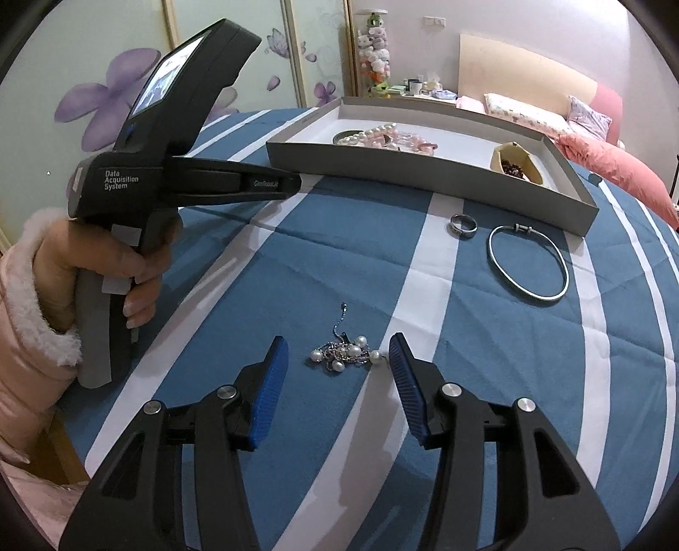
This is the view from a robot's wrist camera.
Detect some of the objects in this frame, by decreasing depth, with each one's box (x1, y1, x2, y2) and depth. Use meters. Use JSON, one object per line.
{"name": "plush toy", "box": [371, 59, 386, 74], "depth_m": 1.489}
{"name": "pearl bracelet", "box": [337, 123, 438, 156], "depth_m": 0.274}
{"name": "beige pouch", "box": [490, 142, 543, 185], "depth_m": 0.198}
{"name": "gray rectangular tray", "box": [267, 97, 598, 237], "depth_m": 0.179}
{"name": "pearl bracelet", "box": [309, 302, 382, 373], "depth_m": 0.123}

